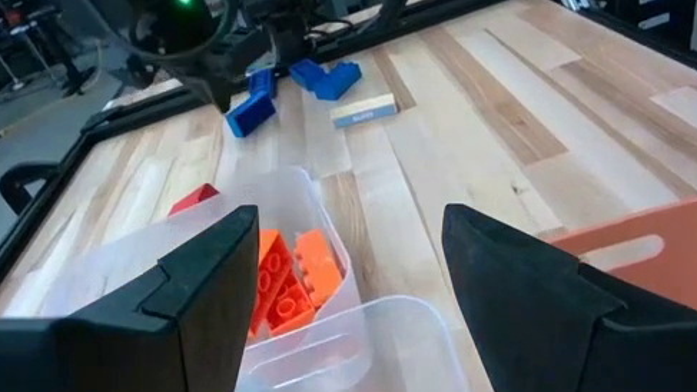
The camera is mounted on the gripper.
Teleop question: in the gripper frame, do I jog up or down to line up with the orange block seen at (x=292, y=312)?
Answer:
Down
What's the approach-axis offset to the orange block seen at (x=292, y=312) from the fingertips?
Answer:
Around 15.0cm
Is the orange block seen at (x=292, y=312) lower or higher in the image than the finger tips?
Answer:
Lower
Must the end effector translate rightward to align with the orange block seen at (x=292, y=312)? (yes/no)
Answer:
No
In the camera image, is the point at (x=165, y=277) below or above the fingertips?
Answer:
Below
